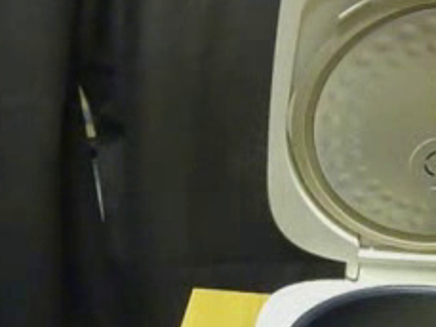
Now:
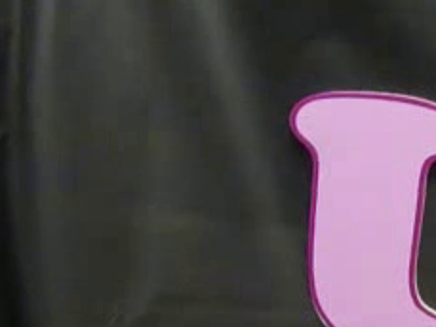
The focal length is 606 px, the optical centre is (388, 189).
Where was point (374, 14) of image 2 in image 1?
out of view
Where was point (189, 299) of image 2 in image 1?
out of view
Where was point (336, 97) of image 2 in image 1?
out of view
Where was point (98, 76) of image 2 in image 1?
out of view
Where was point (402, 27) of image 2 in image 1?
out of view
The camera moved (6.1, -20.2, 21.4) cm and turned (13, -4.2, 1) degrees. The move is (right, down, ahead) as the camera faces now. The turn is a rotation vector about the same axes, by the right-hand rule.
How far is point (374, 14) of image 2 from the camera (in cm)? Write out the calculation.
Same point in image 1: out of view, so can't triangulate
Depth ≈ 48.3 cm
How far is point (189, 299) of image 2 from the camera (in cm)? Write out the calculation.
Same point in image 1: out of view, so can't triangulate
Depth ≈ 47.8 cm
